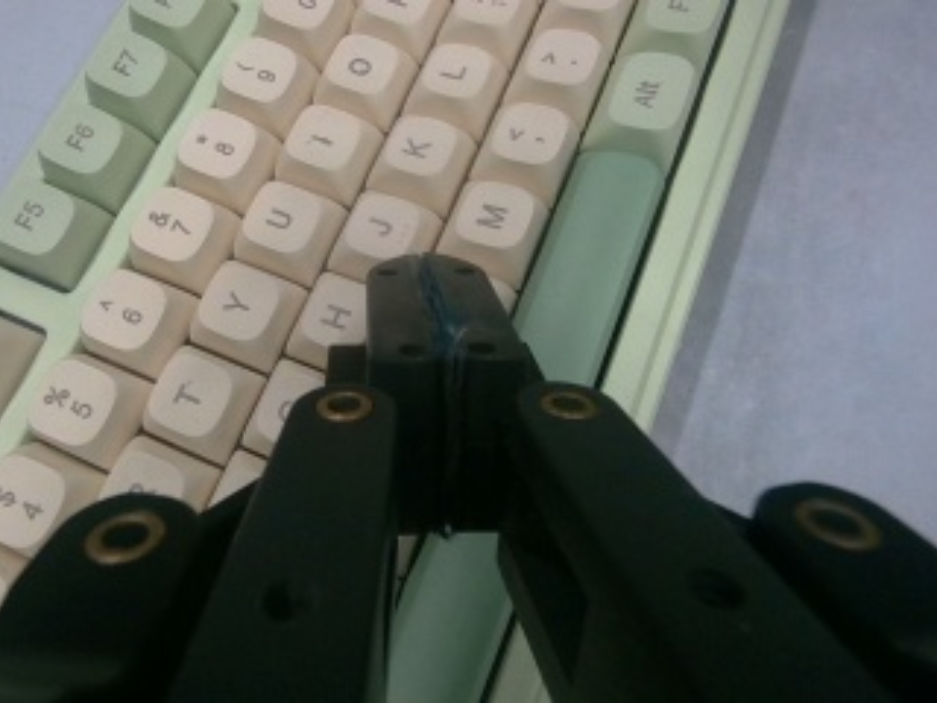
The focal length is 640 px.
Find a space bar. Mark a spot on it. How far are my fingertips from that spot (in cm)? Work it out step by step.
Where the fingertips would meet: pixel (415, 324), depth ≈ 10.8 cm
Space bar: pixel (578, 285), depth ≈ 11.3 cm
Forward = object depth − fingertip depth = 11.3 − 10.8 = 0.5 cm
Right of the fingertips ≈ 2.9 cm
Down from the fingertips ≈ -0.7 cm
Straight-line distance = √(forward² + right² + down²) = √(0.5² + 2.9² + (-0.7)²) = 3.0 cm
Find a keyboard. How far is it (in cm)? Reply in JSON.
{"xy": [285, 139], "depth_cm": 13.0}
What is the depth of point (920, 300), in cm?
13.0
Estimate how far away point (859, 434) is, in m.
0.124
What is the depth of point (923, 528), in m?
0.117
